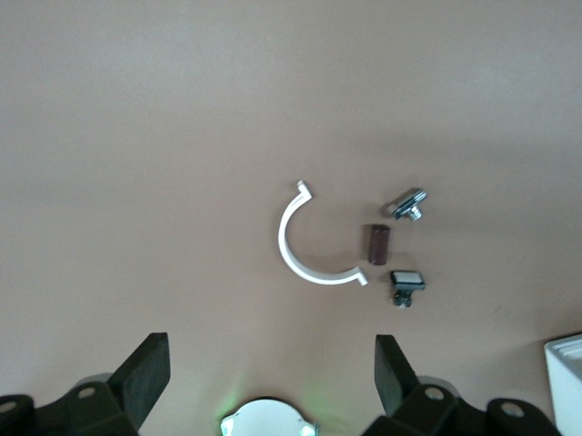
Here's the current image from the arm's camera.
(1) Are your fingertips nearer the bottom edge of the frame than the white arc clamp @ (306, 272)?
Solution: yes
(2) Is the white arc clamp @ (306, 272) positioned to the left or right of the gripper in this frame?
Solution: right
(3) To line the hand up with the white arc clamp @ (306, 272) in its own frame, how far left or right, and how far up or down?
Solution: right by 3.0 cm, then down by 5.8 cm
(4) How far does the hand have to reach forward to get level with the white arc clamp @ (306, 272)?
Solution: 41.3 cm
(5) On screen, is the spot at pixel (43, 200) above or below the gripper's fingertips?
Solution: above
